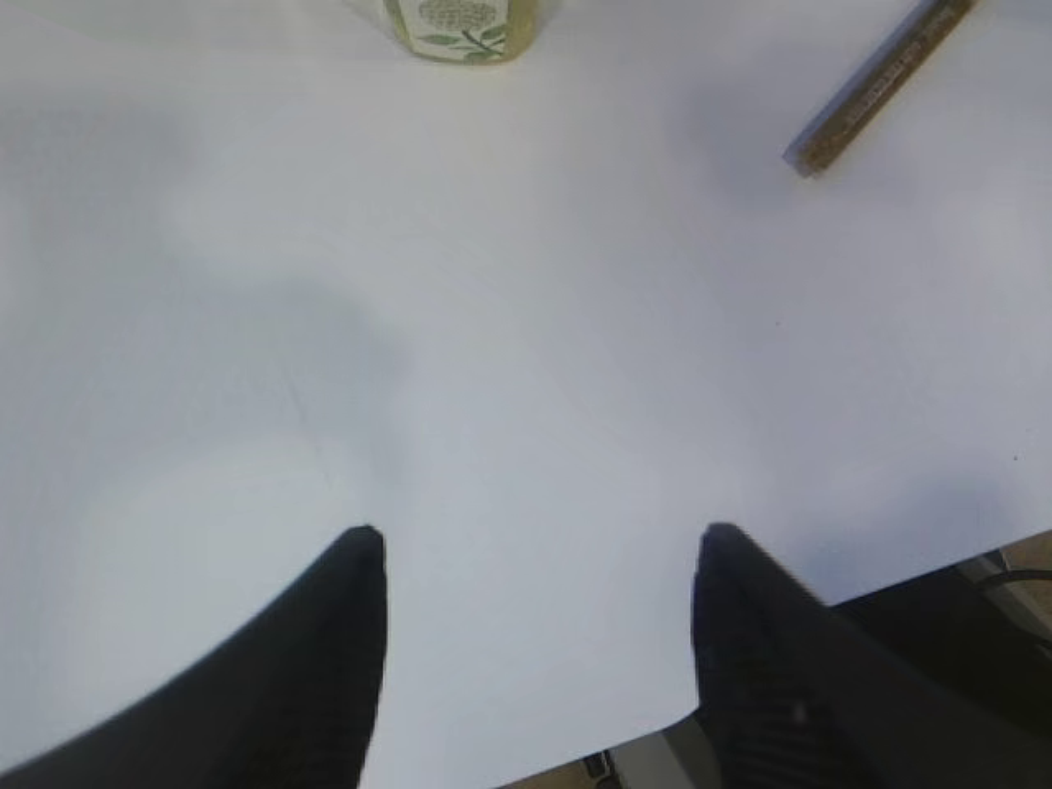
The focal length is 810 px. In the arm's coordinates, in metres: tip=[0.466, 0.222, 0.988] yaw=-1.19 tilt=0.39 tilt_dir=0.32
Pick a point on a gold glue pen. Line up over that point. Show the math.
Gold glue pen: at (918, 36)
Where the gripper would land: (520, 458)
Gap right in the picture ≈ 0.162 m
Gap up in the picture ≈ 0.174 m
Picture right, in the arm's axes = (cos(yaw), sin(yaw)) = (cos(-1.19), sin(-1.19)) = (0.372, -0.928)
Picture up, in the arm's axes = (-sin(yaw), cos(yaw)) = (0.928, 0.372)
Move = gap right × picture right + gap up × picture up = 0.162 × (0.372, -0.928) + 0.174 × (0.928, 0.372) = (0.222, -0.086) m
Goal = tip + move = (0.466, 0.222) + (0.222, -0.086) = (0.688, 0.136) m
Length of the move = √(0.222² + (-0.086)²) = 0.238 m
Lined up to begin with (within 0.02 m)? 0.238 ≥ 0.02, so no
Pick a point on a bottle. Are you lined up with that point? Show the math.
Bottle: at (454, 32)
Where the gripper would land: (520, 458)
Gap right in the picture ≈ -0.026 m
Gap up in the picture ≈ 0.161 m
Picture right, in the arm's axes = (cos(yaw), sin(yaw)) = (cos(-1.19), sin(-1.19)) = (0.372, -0.928)
Picture up, in the arm's axes = (-sin(yaw), cos(yaw)) = (0.928, 0.372)
Move = gap right × picture right + gap up × picture up = -0.026 × (0.372, -0.928) + 0.161 × (0.928, 0.372) = (0.140, 0.084) m
Goal = tip + move = (0.466, 0.222) + (0.140, 0.084) = (0.606, 0.306) m
Length of the move = √(0.140² + 0.084²) = 0.163 m
Lined up (within 0.02 m)? 0.163 ≥ 0.02, so no
